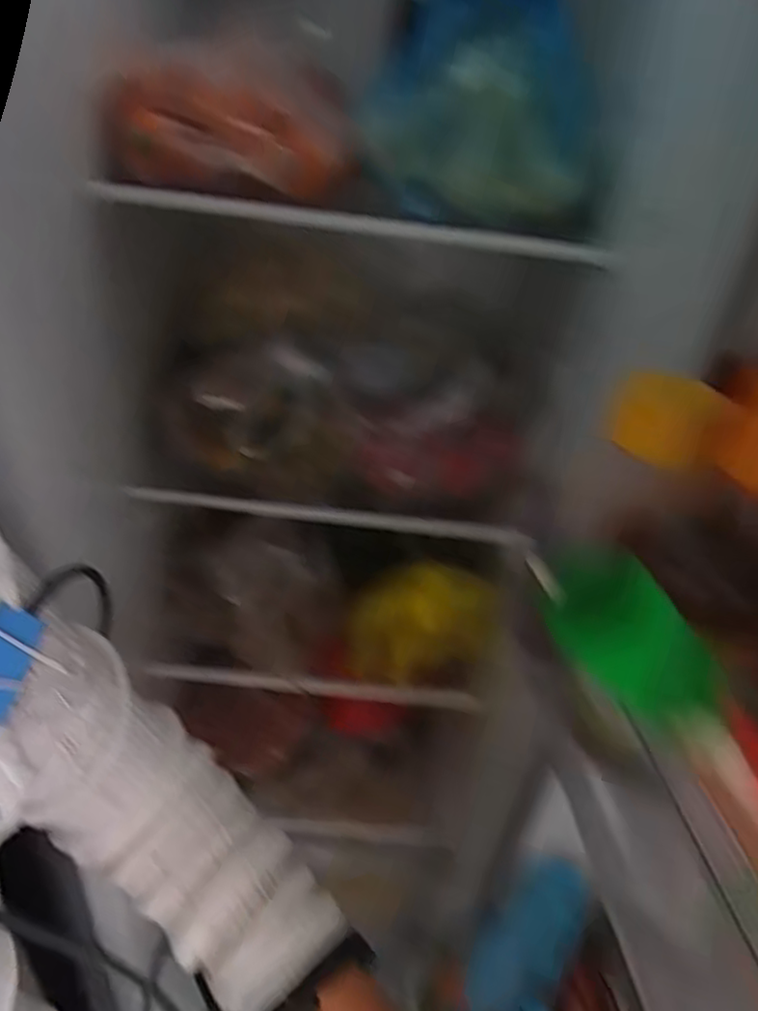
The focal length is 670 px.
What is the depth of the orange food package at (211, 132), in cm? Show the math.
Edges: (101, 103), (350, 130)
Real size ~ 19.4 cm
Size in the image = sqrt((350 - 101)**2 + (130 - 103)**2) = 250 px
Depth = focal length * real size / size in the image = 670 * 19.4 / 250 = 52.0 cm
